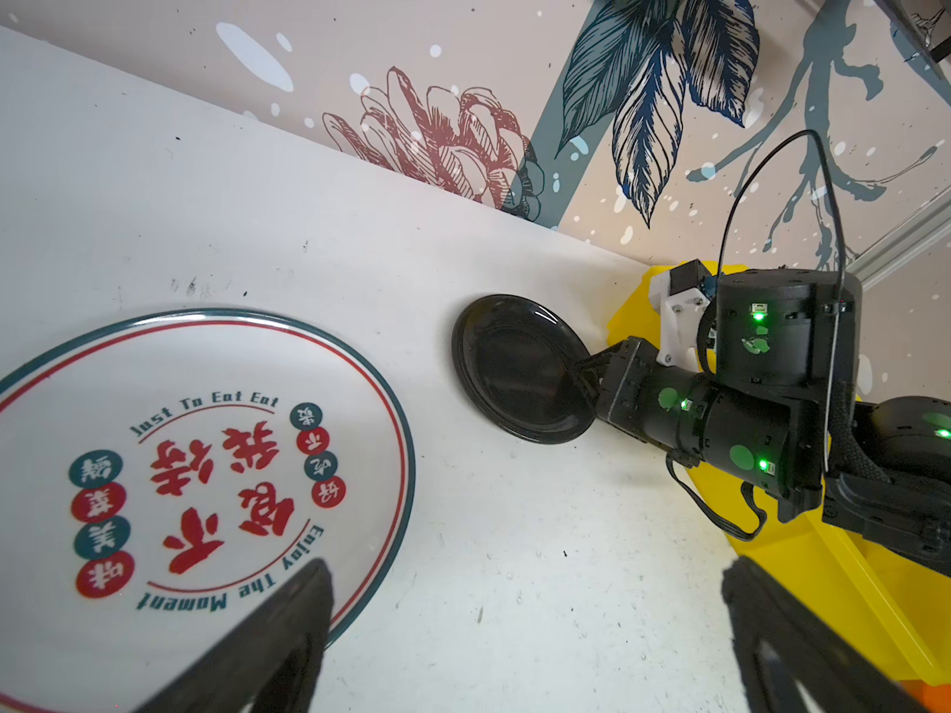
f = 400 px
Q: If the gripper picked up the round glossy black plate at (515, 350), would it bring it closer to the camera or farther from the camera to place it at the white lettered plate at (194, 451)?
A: closer
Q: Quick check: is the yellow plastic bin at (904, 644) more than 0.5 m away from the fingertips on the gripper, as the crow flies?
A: no
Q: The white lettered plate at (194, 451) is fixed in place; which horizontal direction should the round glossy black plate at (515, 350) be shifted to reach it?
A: left
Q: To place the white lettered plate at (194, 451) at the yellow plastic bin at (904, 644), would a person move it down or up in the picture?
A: down
